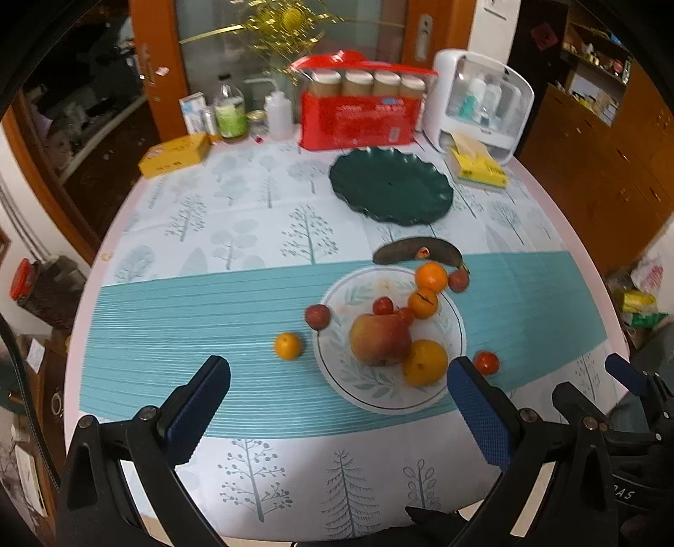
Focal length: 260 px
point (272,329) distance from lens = 317 mm
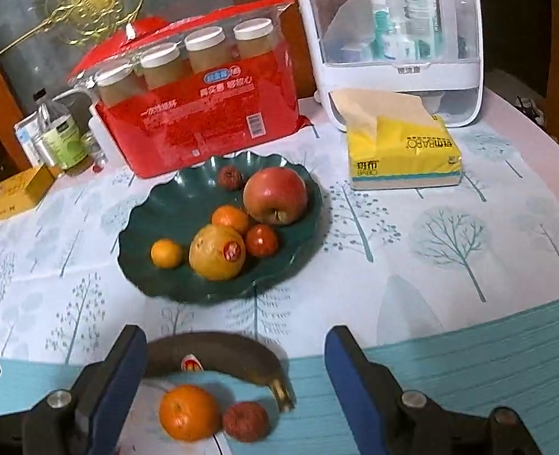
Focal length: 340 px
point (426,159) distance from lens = 356 mm
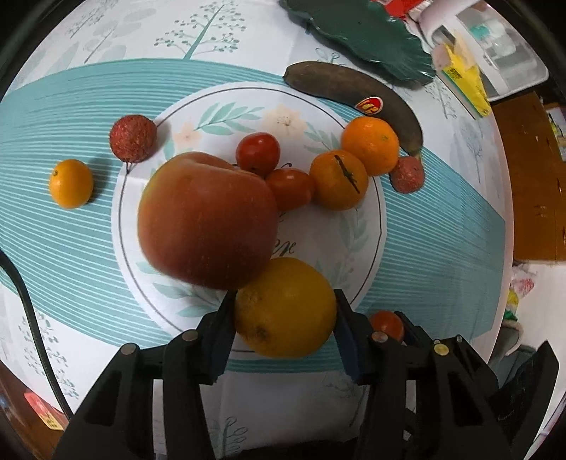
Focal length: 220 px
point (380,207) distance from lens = 166 mm
